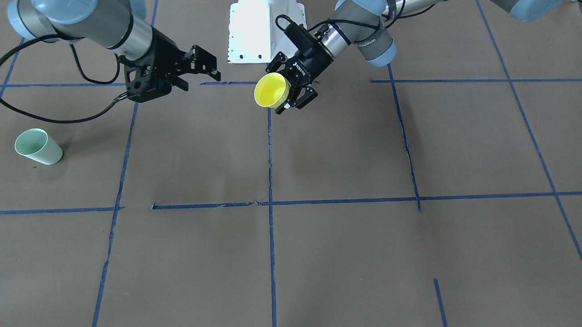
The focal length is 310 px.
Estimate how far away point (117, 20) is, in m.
0.482
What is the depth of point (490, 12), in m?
1.185
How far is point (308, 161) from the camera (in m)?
0.891
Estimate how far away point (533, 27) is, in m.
1.158
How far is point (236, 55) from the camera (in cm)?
101.7
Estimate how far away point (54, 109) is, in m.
0.921
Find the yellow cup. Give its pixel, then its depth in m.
(269, 86), 0.763 m
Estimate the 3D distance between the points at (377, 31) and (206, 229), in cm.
62.0
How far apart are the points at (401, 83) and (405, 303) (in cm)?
65.6
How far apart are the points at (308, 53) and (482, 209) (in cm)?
62.6
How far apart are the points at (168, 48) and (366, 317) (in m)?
0.711
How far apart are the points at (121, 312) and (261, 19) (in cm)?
86.9
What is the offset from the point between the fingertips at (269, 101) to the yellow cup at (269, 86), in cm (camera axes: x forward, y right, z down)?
0.9, -0.1, -3.9
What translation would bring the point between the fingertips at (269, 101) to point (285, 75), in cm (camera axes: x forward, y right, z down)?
-2.3, 3.8, -5.6
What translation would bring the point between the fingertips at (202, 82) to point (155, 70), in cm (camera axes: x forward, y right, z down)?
-12.9, -5.1, 1.2
